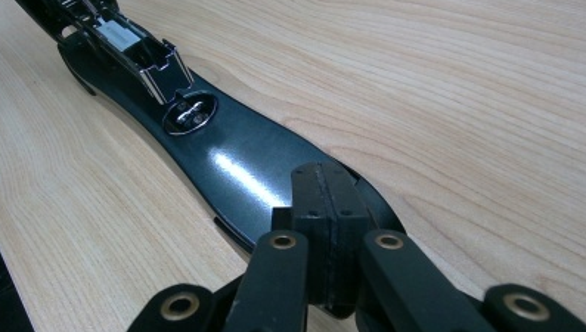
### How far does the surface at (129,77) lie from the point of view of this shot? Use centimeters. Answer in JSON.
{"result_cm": 16.9}

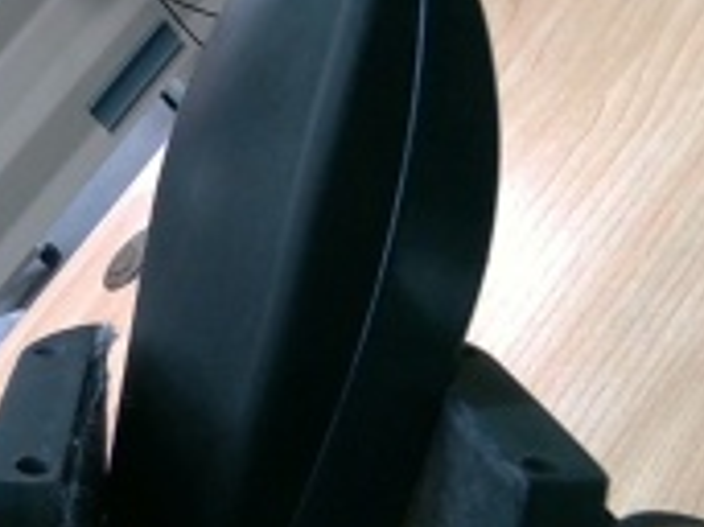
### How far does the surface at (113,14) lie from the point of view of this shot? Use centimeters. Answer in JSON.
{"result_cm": 155.7}

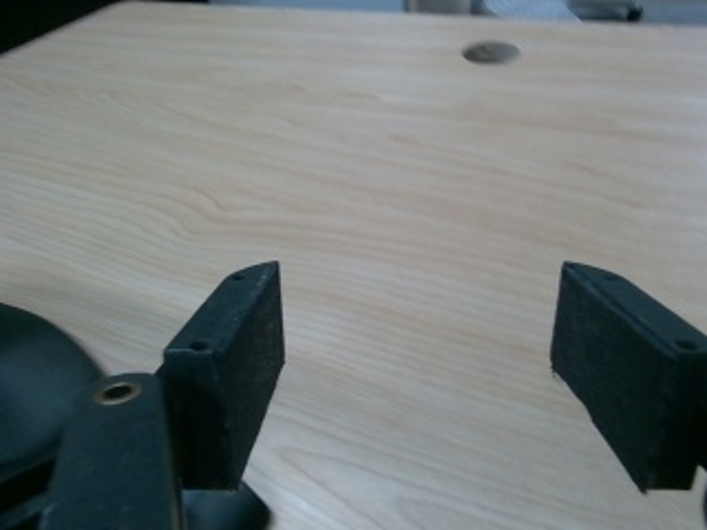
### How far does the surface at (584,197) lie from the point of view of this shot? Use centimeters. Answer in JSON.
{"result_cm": 26.6}

